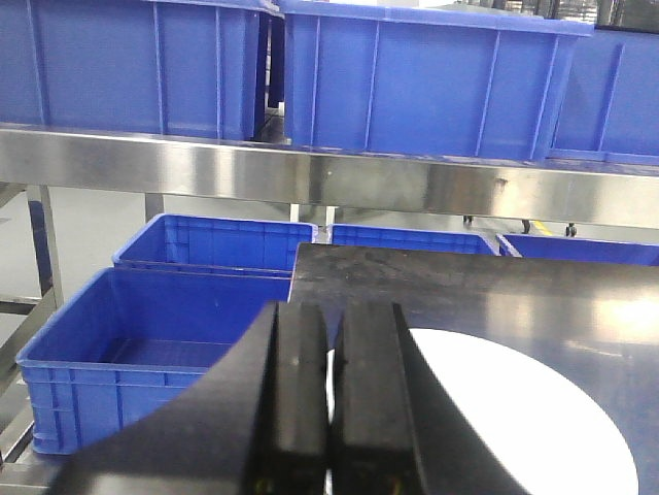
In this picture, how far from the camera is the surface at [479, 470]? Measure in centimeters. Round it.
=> 7
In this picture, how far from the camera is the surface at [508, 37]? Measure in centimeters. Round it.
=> 56
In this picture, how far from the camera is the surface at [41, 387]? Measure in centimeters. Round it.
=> 78
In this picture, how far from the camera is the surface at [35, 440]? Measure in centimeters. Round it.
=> 82
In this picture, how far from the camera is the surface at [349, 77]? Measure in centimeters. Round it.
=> 57
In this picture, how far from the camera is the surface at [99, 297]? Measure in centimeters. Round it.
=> 102
